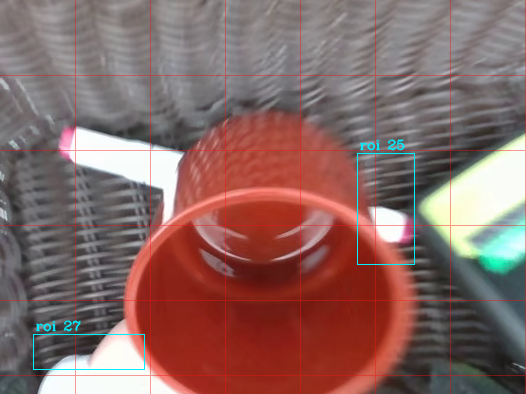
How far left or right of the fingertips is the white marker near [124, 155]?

1.7 inches left

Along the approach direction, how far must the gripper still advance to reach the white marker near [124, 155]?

Around 6.3 inches

